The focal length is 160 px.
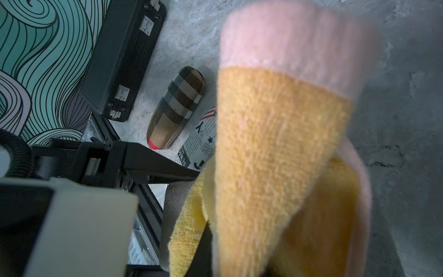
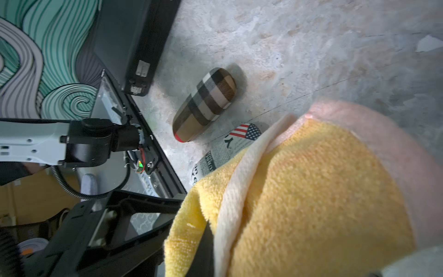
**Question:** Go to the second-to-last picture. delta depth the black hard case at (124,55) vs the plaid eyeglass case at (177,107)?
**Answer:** 10 cm.

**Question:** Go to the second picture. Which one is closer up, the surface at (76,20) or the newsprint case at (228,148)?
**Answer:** The newsprint case at (228,148).

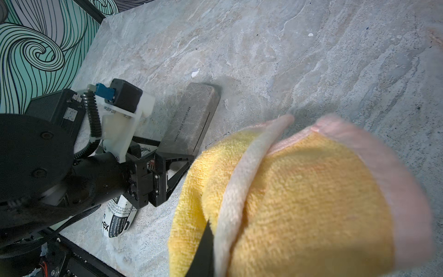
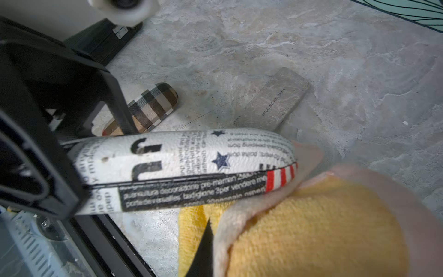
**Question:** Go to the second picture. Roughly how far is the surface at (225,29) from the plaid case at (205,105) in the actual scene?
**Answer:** 14 cm.

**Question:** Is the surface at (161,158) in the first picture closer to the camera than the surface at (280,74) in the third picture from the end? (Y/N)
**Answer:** Y.

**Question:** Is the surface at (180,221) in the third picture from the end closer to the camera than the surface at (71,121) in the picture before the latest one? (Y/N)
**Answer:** Y.

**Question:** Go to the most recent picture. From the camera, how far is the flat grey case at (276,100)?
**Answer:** 29 cm.

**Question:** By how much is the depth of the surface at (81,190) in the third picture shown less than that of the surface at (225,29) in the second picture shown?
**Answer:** 12 cm.

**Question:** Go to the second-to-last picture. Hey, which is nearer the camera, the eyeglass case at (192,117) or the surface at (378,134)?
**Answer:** The surface at (378,134).

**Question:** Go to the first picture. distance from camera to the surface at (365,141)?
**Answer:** 16 cm.

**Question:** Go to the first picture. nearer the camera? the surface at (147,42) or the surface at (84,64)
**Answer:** The surface at (147,42).

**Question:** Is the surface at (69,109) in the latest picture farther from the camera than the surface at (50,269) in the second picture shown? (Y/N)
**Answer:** Y.

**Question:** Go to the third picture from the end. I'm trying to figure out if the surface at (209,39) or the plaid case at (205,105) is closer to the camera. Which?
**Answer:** The plaid case at (205,105).

